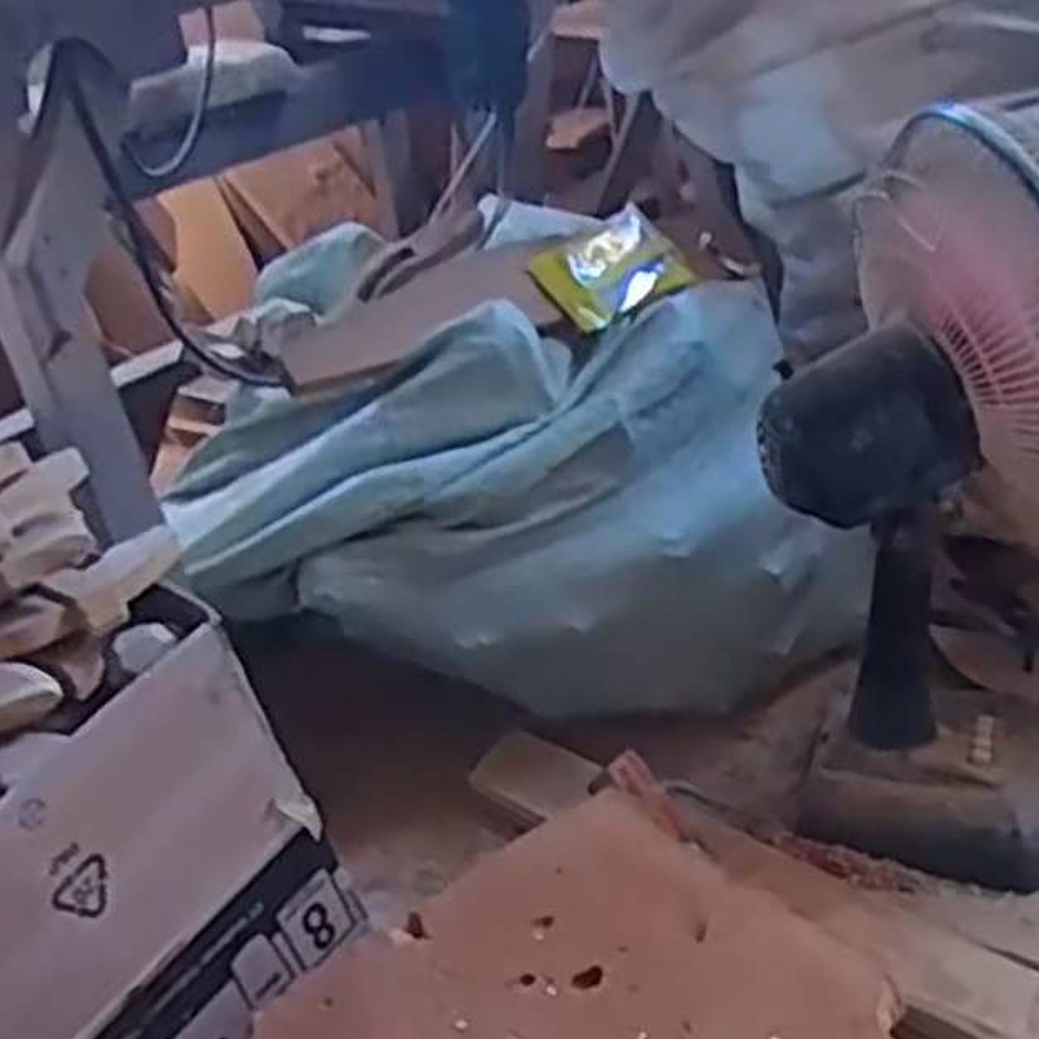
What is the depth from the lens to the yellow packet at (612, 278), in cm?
120.6
